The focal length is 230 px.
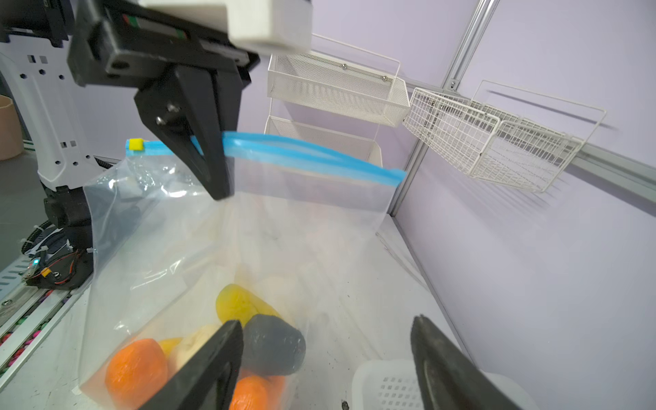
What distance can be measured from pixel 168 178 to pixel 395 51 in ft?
2.06

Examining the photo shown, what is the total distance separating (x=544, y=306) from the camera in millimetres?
374

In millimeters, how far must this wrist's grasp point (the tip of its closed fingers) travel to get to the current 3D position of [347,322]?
413

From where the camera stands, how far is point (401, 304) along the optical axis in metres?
0.53

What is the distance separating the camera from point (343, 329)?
448mm

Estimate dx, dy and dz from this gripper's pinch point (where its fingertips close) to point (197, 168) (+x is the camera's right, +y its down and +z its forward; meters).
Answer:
(-0.088, -0.070, 0.068)

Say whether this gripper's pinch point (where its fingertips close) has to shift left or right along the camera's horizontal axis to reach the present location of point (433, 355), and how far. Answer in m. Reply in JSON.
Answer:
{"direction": "right", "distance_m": 0.038}

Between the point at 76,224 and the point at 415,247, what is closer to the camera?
the point at 76,224

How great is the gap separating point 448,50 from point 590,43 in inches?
12.04

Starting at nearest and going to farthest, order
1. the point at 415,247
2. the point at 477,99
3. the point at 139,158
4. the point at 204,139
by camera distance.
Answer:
the point at 204,139
the point at 139,158
the point at 477,99
the point at 415,247

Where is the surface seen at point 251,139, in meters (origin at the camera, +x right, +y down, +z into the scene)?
(-0.049, -0.037, 0.156)

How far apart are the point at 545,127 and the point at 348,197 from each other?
41.0cm

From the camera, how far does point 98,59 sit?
0.12 meters

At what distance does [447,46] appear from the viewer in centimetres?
61.4

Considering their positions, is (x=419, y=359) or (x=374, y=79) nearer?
(x=419, y=359)

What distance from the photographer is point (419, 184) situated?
2.469 ft

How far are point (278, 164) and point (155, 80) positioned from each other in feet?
0.29

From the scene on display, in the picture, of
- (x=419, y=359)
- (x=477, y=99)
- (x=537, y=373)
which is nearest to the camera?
(x=419, y=359)

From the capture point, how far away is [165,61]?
126 mm

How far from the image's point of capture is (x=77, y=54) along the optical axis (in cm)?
12.6

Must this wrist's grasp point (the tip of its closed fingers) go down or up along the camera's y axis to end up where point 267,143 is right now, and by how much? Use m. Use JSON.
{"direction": "up", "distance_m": 0.085}

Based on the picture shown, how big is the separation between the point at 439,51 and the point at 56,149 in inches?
31.82

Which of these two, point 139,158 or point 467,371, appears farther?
point 139,158

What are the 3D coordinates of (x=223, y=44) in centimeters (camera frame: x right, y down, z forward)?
(-6.9, -9.9, 15.9)

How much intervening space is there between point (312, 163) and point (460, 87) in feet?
2.17

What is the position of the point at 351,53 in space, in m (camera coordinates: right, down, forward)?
(0.071, -0.350, 0.593)

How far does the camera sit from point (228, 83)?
6.12 inches
